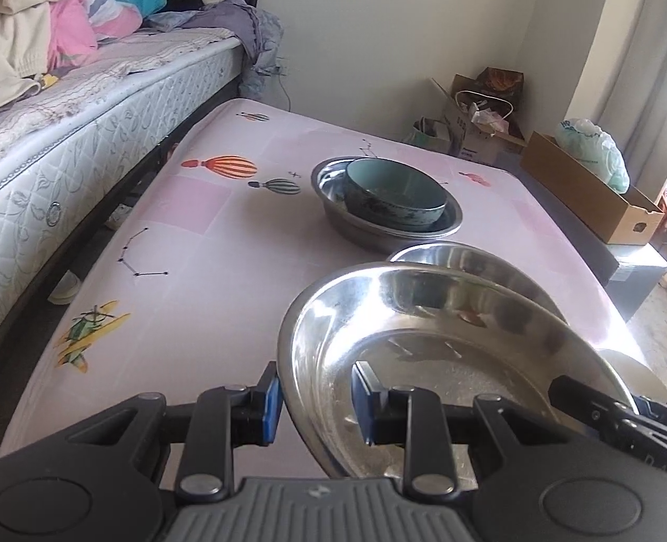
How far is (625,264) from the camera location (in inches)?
29.77

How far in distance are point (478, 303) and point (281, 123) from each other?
534mm

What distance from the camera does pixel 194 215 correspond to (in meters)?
0.39

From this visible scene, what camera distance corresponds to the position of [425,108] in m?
1.87

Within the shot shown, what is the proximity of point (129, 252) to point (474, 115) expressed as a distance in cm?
158.2

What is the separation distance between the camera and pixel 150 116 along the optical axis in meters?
0.85

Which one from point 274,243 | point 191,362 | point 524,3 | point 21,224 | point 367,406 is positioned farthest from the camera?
point 524,3

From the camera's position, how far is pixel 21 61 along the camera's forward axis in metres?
0.54

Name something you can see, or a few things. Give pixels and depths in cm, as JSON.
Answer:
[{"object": "pink table", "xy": [209, 246], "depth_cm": 35.4}]

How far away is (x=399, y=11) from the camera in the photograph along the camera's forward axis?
1566 mm

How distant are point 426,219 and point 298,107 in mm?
1733

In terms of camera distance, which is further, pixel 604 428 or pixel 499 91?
pixel 499 91

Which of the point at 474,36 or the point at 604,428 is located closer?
the point at 604,428

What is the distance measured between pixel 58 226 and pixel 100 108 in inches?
9.29

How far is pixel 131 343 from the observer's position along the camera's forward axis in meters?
0.25

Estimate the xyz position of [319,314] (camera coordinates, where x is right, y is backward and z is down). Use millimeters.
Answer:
(-7, -181, 20)

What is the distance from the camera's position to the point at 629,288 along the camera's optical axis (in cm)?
83.6

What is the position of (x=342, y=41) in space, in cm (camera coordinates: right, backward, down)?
(5.5, -168.2, -111.9)
